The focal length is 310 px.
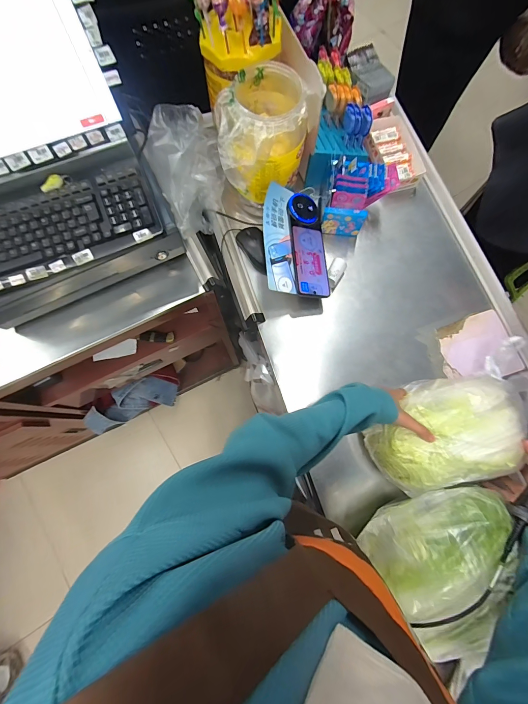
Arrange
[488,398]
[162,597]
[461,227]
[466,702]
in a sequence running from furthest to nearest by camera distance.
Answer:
[461,227], [488,398], [466,702], [162,597]

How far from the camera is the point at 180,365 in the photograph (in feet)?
4.544

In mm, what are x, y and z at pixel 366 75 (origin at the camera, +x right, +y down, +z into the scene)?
(236, -636, 714)

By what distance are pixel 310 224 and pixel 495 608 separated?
0.702 meters

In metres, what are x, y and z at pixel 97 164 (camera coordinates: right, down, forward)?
(-0.315, -0.355, 0.589)

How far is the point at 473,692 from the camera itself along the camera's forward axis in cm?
33.7

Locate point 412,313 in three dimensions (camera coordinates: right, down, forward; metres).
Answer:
(0.327, -0.085, 0.682)

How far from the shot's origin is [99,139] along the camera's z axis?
0.527 meters

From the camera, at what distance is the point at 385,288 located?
27.36 inches

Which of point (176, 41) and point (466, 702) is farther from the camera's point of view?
point (176, 41)

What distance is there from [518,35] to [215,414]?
1.693 metres

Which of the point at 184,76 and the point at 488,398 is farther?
the point at 184,76

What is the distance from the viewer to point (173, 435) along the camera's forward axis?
4.683 ft

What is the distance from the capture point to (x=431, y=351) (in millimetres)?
657

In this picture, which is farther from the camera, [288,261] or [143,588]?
[288,261]

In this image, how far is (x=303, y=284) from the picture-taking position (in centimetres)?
61.6

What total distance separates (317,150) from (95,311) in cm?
61.9

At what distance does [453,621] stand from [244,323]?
581mm

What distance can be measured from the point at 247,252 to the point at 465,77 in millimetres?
1017

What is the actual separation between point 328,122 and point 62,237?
62.1 centimetres

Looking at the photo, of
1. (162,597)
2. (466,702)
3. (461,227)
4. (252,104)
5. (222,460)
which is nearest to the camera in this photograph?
(162,597)

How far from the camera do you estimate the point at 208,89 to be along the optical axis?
0.624 metres

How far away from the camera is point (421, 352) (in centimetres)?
65.8
